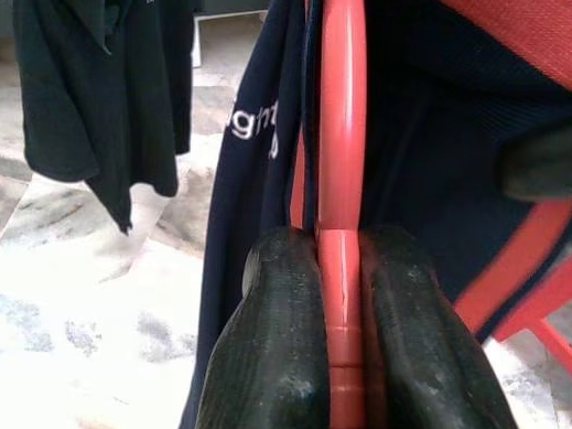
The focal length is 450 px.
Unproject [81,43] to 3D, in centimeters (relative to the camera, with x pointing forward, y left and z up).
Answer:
(53.4, 24.2, 20.2)

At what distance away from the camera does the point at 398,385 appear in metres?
0.057

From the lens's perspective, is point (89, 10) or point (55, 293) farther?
point (55, 293)

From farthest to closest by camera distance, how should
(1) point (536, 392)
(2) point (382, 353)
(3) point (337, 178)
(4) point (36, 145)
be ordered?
(1) point (536, 392), (4) point (36, 145), (3) point (337, 178), (2) point (382, 353)

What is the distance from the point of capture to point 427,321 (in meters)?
0.063

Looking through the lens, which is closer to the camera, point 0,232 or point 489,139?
point 489,139

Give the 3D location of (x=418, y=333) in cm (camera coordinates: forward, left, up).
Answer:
(6.1, -1.8, -1.7)

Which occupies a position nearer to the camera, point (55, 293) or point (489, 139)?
point (489, 139)

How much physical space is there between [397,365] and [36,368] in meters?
0.930

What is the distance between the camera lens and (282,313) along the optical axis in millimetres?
64

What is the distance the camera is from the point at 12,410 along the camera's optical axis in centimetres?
77.0

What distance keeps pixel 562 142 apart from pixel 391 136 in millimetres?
47

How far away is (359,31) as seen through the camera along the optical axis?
0.087 metres

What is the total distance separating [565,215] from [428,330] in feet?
0.236

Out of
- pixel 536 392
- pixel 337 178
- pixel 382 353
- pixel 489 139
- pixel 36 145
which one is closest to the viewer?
pixel 382 353

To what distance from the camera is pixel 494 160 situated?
109 mm

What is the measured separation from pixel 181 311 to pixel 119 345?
0.429 ft

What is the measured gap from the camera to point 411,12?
99 mm

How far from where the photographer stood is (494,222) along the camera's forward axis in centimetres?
11.6

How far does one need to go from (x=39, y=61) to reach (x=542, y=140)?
585 mm

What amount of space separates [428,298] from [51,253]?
1.058 m

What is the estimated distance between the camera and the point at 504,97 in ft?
0.331

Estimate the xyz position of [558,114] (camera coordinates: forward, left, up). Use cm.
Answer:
(9.6, -6.0, 2.2)
